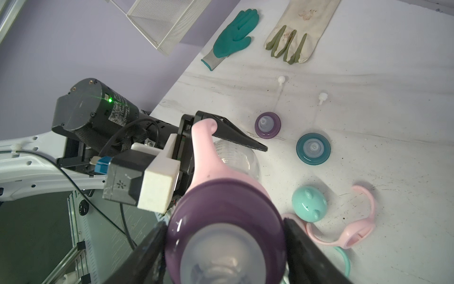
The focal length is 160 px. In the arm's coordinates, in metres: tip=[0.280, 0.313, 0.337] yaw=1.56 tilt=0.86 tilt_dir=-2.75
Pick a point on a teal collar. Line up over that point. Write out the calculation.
Teal collar: at (312, 148)
Spot straight below the gripper: (281, 203)
Error right in the image ~ 0.078 m
Error up in the image ~ 0.109 m
Image right, in the arm's axes = (cos(yaw), sin(yaw)) = (cos(1.56), sin(1.56)) = (0.011, 1.000)
Image up, in the arm's axes = (-sin(yaw), cos(yaw)) = (-1.000, 0.011)
Move = error right * image right + error up * image up = 0.078 * (0.011, 1.000) + 0.109 * (-1.000, 0.011) = (-0.108, 0.079) m
New position = tip + move = (0.280, 0.313) + (-0.108, 0.079) = (0.172, 0.392) m
Distance to move = sqrt((-0.108)**2 + 0.079**2) = 0.134 m
Lined up before the move (within 0.02 m)? 0.134 >= 0.02, so no
